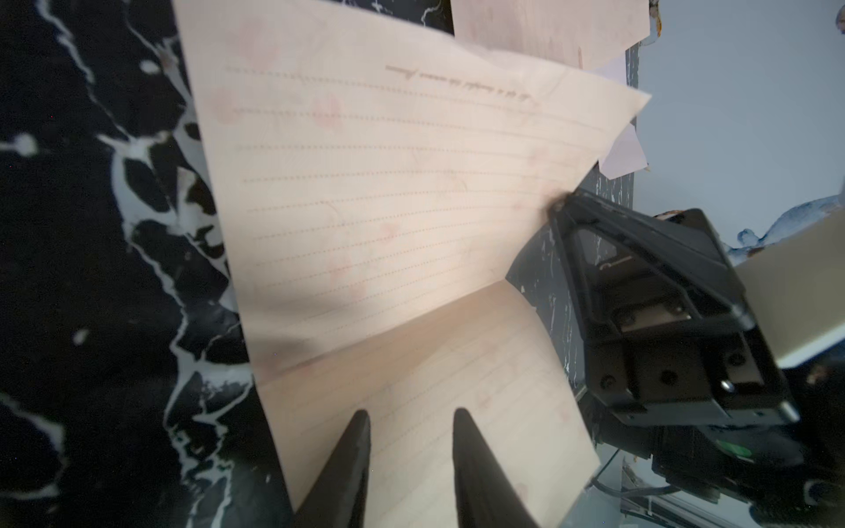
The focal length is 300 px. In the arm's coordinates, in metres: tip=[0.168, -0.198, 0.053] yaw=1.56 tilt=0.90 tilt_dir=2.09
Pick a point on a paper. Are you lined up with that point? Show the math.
Paper: pixel (529, 26)
Spot straight below the gripper: (383, 407)
Gap right in the picture ~ 0.162 m
Gap up in the picture ~ 0.205 m
Picture right, in the arm's axes = (cos(yaw), sin(yaw)) = (cos(1.56), sin(1.56)) = (0.011, 1.000)
Picture up, in the arm's axes = (-sin(yaw), cos(yaw)) = (-1.000, 0.011)
Move = gap right * picture right + gap up * picture up = 0.162 * (0.011, 1.000) + 0.205 * (-1.000, 0.011) = (-0.203, 0.164) m
Goal = tip + move = (0.168, -0.198) + (-0.203, 0.164) = (-0.035, -0.034) m
Length of the move = sqrt((-0.203)**2 + 0.164**2) = 0.261 m
Lined up (within 0.02 m)? 0.261 >= 0.02, so no
